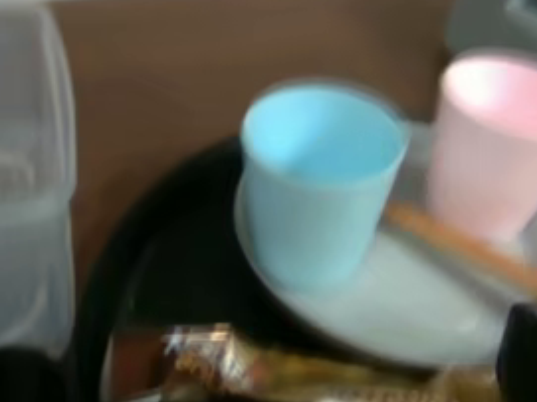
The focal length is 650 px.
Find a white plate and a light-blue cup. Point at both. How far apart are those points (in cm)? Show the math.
White plate: at (417, 313), depth ≈ 32.5 cm
Light-blue cup: at (323, 133), depth ≈ 34.8 cm
Difference in the image plane ≈ 10.1 cm
Depth difference = 34.8 - 32.5 = 2.3 cm
Total distance = √(difference in the image plane² + depth difference²) = √(10.1² + 2.3²) = 10.4 cm
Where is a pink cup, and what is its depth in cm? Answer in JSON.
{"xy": [518, 111], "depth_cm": 36.4}
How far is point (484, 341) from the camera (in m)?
0.313
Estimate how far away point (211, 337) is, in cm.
27.3
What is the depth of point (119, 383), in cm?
26.1
